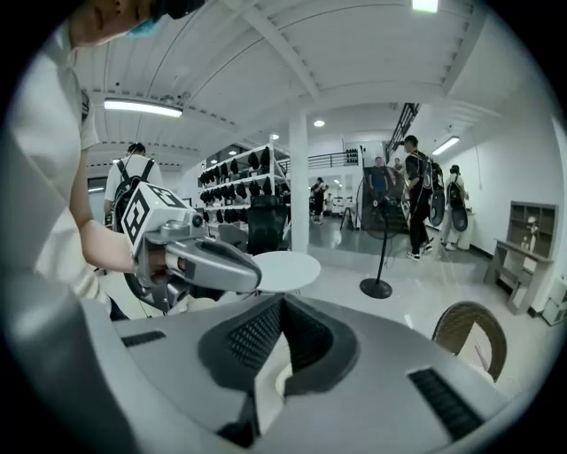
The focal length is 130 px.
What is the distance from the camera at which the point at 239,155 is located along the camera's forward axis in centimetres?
196.7

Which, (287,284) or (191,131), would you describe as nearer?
(287,284)

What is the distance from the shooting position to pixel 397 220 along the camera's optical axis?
3.187 m

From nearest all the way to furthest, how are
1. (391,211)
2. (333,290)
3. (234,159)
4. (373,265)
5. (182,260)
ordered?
1. (182,260)
2. (391,211)
3. (333,290)
4. (373,265)
5. (234,159)

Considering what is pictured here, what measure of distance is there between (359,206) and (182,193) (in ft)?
20.920

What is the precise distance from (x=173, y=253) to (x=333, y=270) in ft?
7.075

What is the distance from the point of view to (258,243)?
1.604m

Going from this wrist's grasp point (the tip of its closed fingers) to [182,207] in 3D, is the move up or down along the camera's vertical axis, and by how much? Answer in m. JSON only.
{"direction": "up", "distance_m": 0.084}

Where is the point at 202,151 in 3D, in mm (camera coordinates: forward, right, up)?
(3468, -2609, 2447)

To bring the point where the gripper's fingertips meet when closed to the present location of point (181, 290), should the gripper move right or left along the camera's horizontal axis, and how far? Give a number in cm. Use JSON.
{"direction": "left", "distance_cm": 12.9}

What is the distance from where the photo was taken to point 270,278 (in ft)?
2.218

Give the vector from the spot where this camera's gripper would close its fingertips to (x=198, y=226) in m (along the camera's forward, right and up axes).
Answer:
(0.063, -0.116, 0.056)

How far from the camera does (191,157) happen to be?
3497 millimetres

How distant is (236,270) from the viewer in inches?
5.01

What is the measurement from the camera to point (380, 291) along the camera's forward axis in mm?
1315

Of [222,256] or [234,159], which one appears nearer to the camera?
[222,256]

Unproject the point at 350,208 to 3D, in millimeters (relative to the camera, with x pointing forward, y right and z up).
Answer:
(3357, 1745, 537)

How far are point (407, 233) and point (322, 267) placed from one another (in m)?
2.759

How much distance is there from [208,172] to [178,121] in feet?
4.561

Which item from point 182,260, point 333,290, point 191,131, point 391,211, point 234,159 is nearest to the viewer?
point 182,260

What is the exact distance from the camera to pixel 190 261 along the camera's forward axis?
0.116 m

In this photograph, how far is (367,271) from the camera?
72.61 inches

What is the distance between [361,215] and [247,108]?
3.605 m

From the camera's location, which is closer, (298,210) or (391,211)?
(391,211)

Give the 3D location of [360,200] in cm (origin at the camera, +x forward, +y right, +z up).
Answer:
(334.2, 204.7, 76.7)

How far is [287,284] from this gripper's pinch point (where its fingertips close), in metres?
0.562

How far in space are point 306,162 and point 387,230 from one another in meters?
1.595
